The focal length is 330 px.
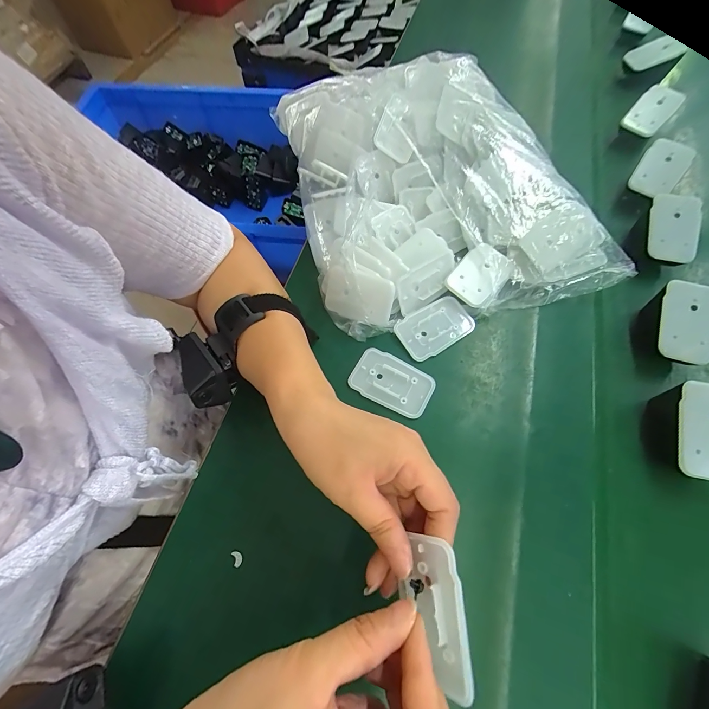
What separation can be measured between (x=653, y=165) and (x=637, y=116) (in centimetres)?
9.0

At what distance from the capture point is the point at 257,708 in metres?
0.135

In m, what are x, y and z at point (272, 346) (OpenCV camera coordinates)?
(-0.059, -0.006, 0.240)

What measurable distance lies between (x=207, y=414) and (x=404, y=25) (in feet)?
3.102

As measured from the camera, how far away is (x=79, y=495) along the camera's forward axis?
195 millimetres

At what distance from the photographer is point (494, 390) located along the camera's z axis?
11.22 inches

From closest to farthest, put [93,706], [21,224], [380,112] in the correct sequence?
[21,224]
[93,706]
[380,112]

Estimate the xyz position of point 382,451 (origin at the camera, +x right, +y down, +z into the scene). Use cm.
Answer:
(1.5, 5.4, 18.3)

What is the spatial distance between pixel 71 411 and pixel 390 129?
1.161ft

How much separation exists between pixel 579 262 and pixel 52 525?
0.432 metres

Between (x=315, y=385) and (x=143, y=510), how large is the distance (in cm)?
18.3

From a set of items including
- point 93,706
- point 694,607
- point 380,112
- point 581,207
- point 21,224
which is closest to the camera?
point 21,224

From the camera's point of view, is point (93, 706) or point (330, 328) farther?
point (330, 328)

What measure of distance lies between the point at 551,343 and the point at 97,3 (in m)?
2.014

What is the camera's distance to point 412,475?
7.13 inches

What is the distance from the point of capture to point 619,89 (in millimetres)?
460

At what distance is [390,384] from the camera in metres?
0.290

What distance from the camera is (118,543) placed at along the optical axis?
0.830 ft

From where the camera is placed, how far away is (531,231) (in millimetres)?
309

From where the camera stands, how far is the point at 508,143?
0.319 meters

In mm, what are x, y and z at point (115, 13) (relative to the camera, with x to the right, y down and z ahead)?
(-955, -1365, 1329)

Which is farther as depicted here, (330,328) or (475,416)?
(330,328)

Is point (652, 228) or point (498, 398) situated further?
point (652, 228)
